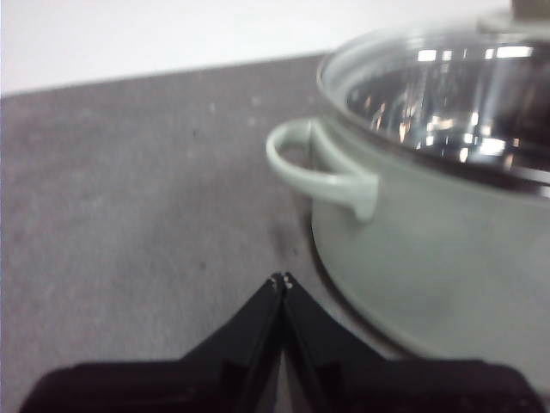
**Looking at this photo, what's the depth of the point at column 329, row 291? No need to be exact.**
0.28m.

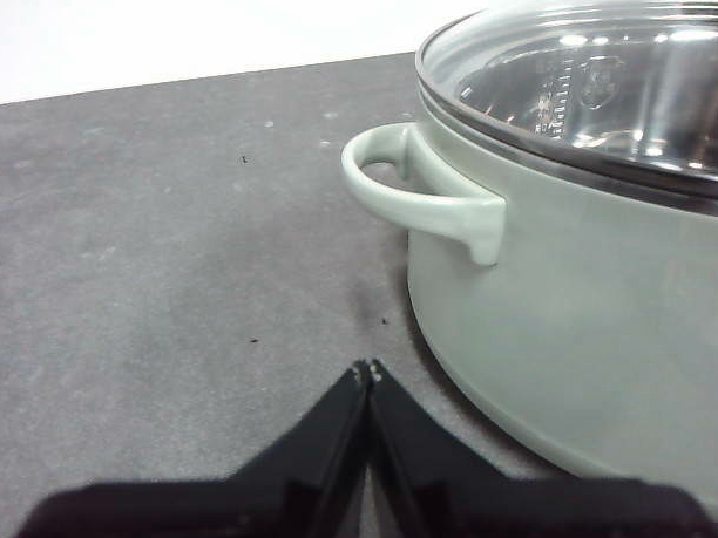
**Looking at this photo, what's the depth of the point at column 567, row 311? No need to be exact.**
0.16m.

